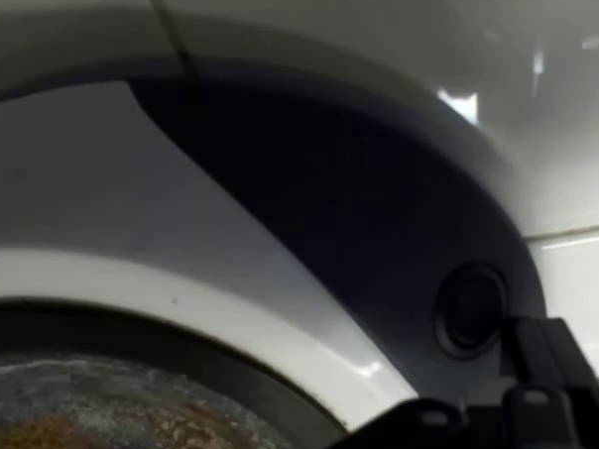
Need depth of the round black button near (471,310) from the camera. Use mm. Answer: 166 millimeters
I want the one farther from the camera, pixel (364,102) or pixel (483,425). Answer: Pixel (364,102)
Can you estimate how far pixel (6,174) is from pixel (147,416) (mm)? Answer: 63 millimeters
